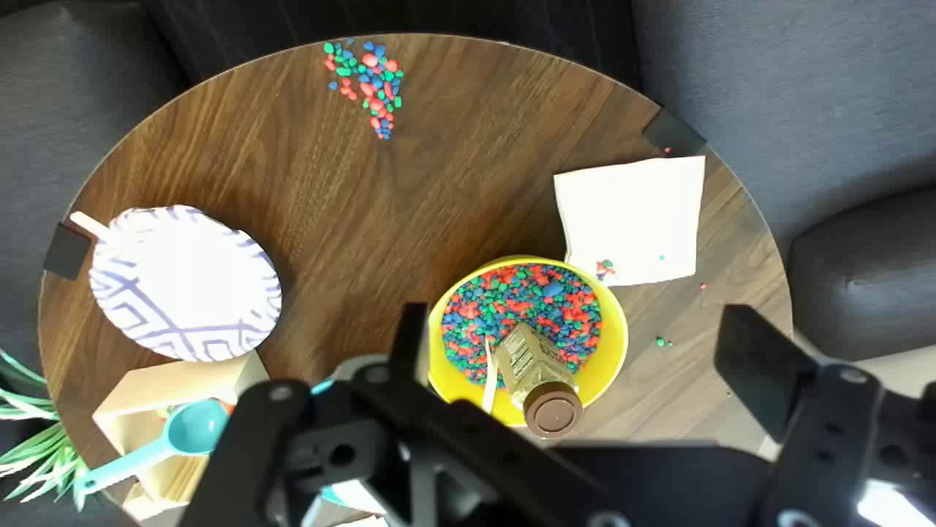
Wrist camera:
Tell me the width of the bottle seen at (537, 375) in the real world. About 4.9 cm
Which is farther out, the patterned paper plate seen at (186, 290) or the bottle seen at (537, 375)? The patterned paper plate
